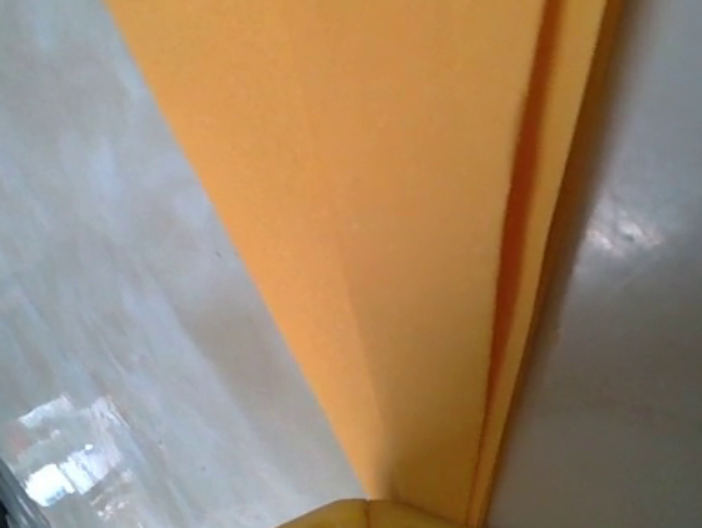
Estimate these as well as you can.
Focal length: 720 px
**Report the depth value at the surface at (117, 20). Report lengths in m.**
0.098 m.

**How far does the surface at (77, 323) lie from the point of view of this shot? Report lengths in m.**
0.161 m.

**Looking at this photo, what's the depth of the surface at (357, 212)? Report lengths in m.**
0.075 m.

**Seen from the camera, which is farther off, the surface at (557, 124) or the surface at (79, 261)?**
The surface at (79, 261).

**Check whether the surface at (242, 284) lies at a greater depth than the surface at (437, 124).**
Yes.

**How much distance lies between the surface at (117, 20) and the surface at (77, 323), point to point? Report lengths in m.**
0.083 m.

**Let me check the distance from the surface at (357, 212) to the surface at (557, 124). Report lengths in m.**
0.026 m.

